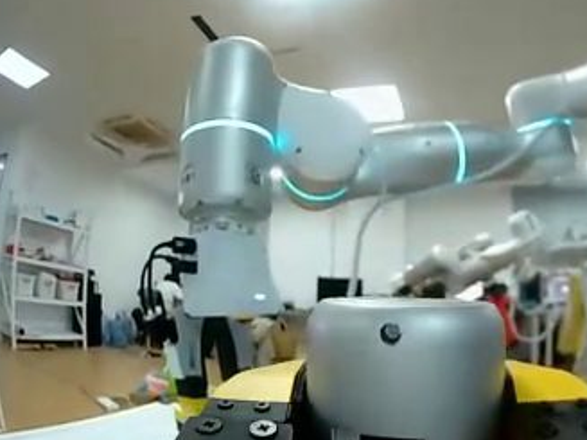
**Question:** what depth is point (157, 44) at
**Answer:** It's roughly 258.3 centimetres from the lens.

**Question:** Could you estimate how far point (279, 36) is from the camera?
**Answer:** 245.1 centimetres.

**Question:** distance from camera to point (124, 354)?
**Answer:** Roughly 418.2 centimetres.

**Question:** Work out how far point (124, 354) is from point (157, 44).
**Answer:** Approximately 346.1 centimetres.

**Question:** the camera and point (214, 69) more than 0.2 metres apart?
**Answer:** yep

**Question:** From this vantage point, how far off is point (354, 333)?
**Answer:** Approximately 7.6 centimetres.

